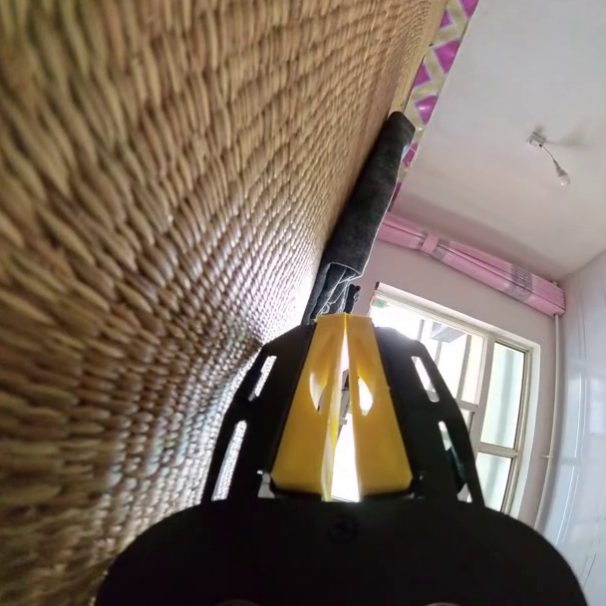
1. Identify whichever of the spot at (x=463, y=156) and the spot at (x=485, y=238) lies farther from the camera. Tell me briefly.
The spot at (x=485, y=238) is deeper.
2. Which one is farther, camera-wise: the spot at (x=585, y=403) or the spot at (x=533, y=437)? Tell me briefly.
The more distant is the spot at (x=533, y=437).
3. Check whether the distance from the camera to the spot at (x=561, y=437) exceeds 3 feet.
Yes
